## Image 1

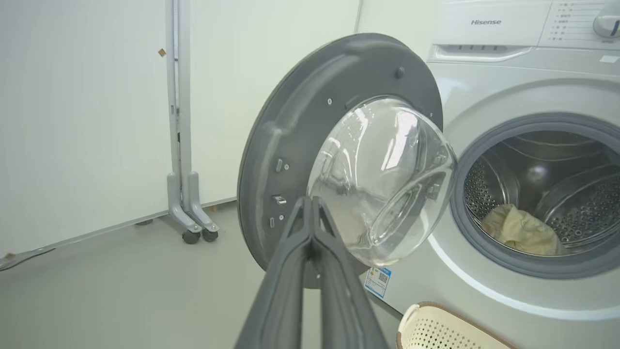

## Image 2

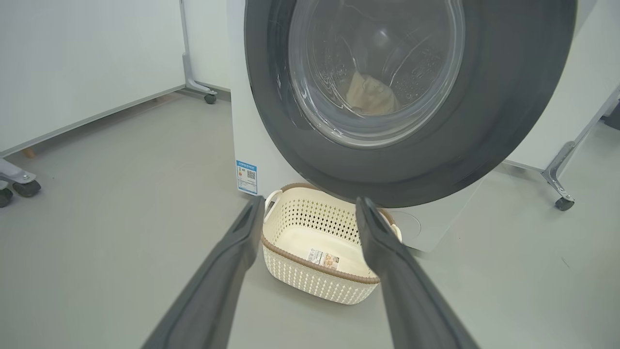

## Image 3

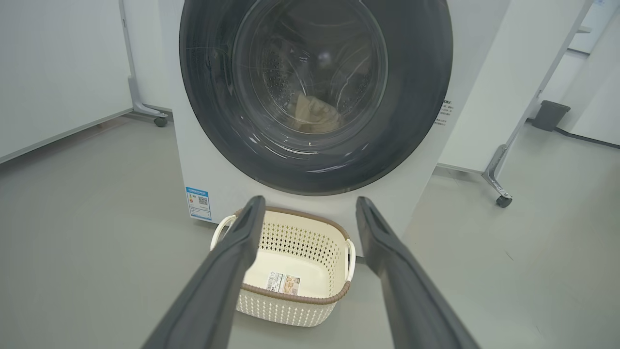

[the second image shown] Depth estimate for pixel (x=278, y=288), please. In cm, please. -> 51.9 cm.
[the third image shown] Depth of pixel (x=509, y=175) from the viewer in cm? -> 135.2 cm.
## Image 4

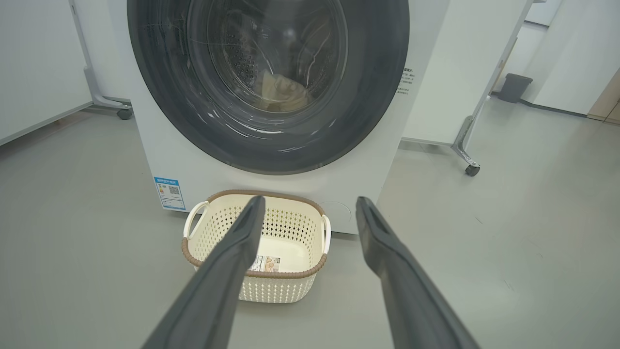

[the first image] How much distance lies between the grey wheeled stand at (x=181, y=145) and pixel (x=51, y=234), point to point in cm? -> 48.7 cm.
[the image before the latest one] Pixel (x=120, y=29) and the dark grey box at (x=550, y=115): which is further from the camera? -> The dark grey box at (x=550, y=115).
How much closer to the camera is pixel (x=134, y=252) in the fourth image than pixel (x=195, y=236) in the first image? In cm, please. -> 33.4 cm.
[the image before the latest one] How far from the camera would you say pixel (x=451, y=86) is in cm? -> 39.9 cm.
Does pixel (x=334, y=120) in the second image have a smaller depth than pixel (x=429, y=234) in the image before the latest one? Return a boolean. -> True
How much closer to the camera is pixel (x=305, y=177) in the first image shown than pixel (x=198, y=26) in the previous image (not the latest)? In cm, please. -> 7.9 cm.
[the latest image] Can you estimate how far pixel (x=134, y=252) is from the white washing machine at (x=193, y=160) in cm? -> 27.2 cm.
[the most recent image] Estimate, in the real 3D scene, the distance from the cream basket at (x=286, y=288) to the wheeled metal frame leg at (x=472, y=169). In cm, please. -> 106.5 cm.
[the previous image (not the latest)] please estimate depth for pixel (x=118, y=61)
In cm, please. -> 111.1 cm.
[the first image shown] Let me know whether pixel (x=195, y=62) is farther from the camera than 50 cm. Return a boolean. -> True
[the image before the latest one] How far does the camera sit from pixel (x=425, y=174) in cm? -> 48.7 cm.
